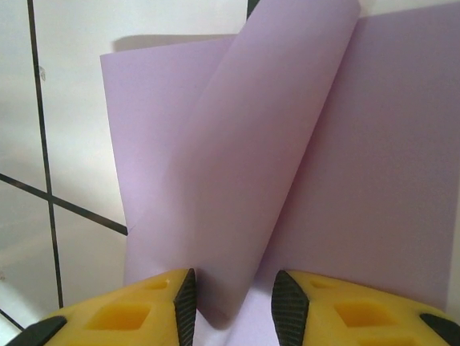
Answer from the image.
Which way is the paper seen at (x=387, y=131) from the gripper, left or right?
right
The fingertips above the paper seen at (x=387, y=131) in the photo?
no
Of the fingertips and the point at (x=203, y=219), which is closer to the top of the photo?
the point at (x=203, y=219)
